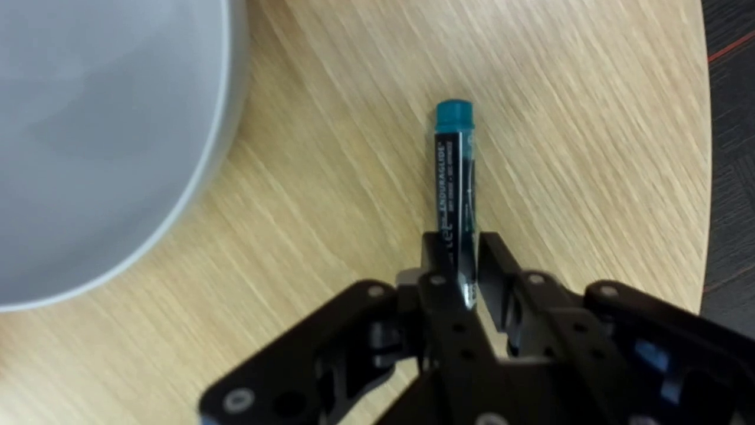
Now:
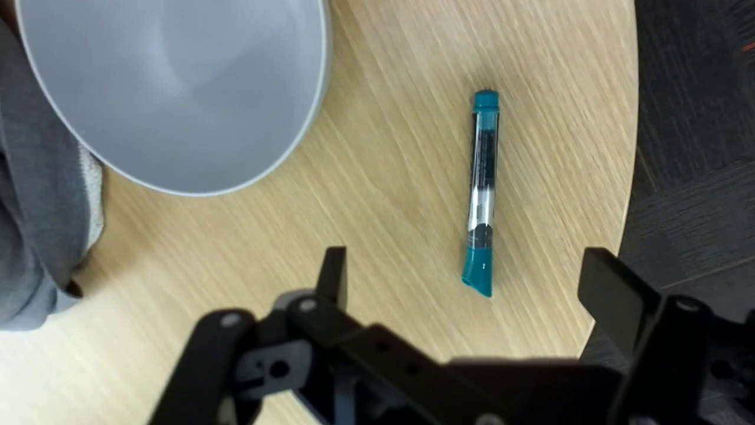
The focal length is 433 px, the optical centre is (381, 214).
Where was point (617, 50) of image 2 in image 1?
[677, 27]
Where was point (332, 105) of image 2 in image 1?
[260, 137]
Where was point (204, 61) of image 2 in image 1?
[46, 81]
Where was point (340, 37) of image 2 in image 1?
[263, 32]
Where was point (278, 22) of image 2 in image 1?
[162, 13]
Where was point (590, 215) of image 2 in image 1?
[656, 270]
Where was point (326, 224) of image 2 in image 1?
[263, 318]
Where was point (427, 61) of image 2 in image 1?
[400, 61]
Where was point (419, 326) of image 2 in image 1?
out of view
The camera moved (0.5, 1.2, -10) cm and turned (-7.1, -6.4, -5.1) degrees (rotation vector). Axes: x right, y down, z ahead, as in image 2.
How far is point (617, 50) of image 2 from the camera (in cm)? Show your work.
Same point in image 1: (677, 27)
Lens distortion: small
Without the rotation = (677, 27) rotated by (7.1, 6.4, 5.1) degrees = (799, -28)
Parallax in x = 799 - 617 = 182 px
Pixels from centre = 799 - 381 = 418 px
Depth = (focal length · move right - pixels from centre · move ahead) / parallax = (433 · 0.5 - 418 · (-10)) / 182 = (216.5 - (-4180)) / 182 = 4396.5 / 182 = 24.2 cm
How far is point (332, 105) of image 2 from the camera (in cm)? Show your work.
Same point in image 1: (260, 137)
Lens distortion: small
Without the rotation = (260, 137) rotated by (7.1, 6.4, 5.1) degrees = (318, 74)
Parallax in y = 74 - 105 = -31 px
Pixels from centre = 74 - 214 = -140 px
Depth = (focal length · move down - pixels from centre · move ahead) / parallax = (433 · 1.2 - (-140) · (-10)) / (-31) = (519.6 - 1400) / (-31) = -880.4 / (-31) = 28.4 cm
